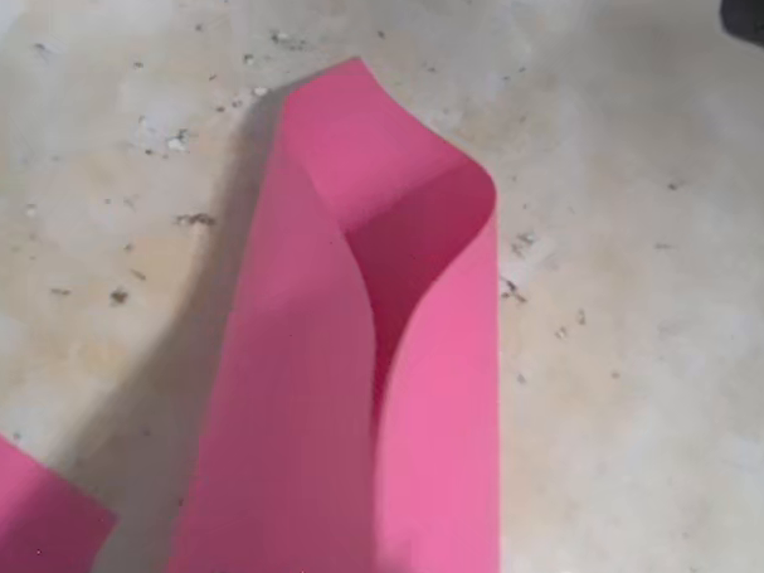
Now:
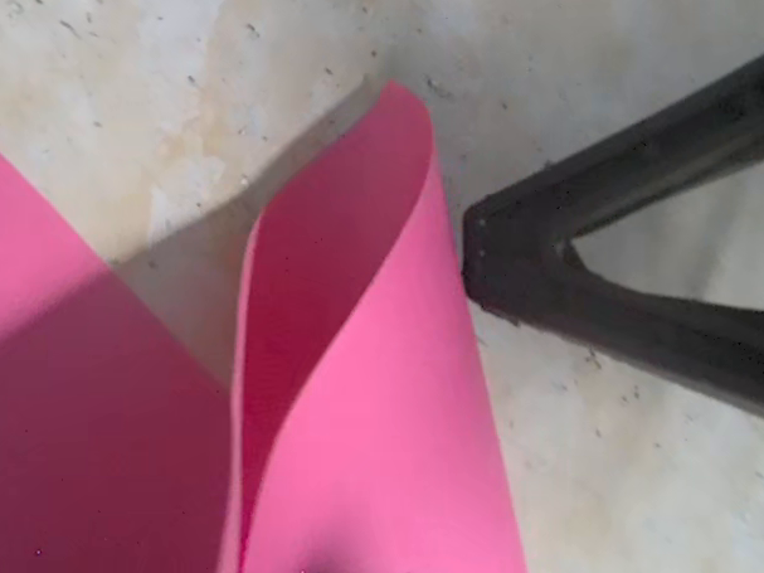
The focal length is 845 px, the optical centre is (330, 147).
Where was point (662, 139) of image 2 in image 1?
moved
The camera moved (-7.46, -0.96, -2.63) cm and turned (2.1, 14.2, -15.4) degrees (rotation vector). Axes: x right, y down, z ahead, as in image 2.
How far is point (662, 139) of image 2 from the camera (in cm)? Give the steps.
In image 1: it moved, so can't triangulate
Depth by eye ≈ 12.9 cm
